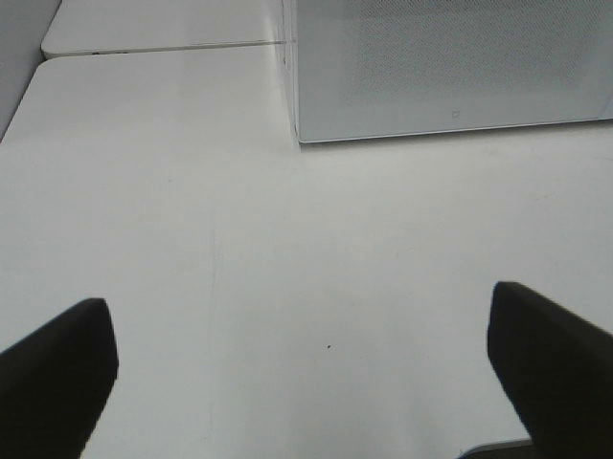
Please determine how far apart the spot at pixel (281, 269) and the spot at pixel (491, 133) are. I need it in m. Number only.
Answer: 0.307
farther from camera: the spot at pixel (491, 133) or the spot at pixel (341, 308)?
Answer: spot at pixel (491, 133)
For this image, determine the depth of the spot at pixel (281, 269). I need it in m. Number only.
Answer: 0.437
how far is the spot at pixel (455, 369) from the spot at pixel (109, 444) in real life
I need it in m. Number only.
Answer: 0.261
